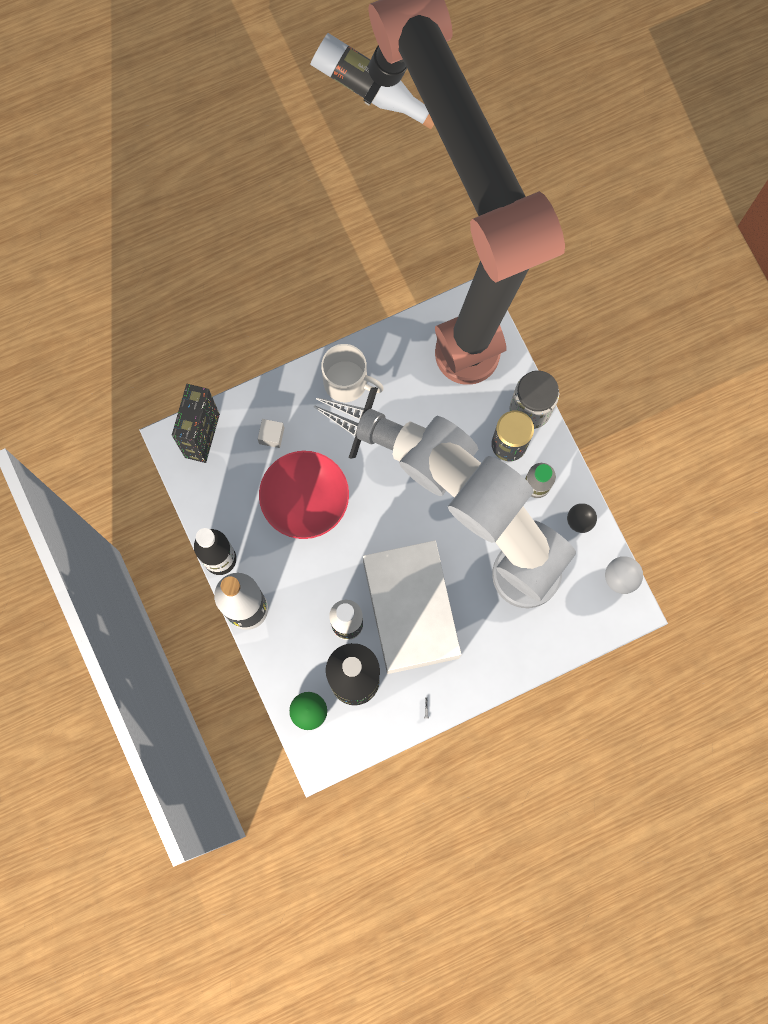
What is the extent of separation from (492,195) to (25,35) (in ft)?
7.43

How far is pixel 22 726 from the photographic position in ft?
11.17

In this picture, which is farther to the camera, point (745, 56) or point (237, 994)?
point (745, 56)

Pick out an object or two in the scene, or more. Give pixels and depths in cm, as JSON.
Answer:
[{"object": "bowl", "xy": [303, 494], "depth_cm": 258.8}, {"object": "bottle", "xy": [346, 619], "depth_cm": 236.9}]

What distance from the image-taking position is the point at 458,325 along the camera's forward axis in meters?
2.42

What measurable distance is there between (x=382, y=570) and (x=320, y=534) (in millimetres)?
138

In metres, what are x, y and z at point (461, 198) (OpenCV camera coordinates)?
(0.200, -0.809, 3.663)

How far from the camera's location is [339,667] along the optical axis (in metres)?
2.26

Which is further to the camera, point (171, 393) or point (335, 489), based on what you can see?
point (171, 393)

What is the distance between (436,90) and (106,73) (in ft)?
6.36

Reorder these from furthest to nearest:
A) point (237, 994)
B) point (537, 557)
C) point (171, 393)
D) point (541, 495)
1. point (171, 393)
2. point (237, 994)
3. point (541, 495)
4. point (537, 557)

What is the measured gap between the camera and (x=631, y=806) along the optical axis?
3.38 metres

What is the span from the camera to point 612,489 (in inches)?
138.63

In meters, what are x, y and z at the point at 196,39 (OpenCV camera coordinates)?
(-0.494, -1.245, 3.743)

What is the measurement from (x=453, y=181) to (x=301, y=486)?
1.39 m

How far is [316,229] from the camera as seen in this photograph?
3645mm

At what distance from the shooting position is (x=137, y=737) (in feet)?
7.85

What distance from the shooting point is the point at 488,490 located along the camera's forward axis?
219.5cm
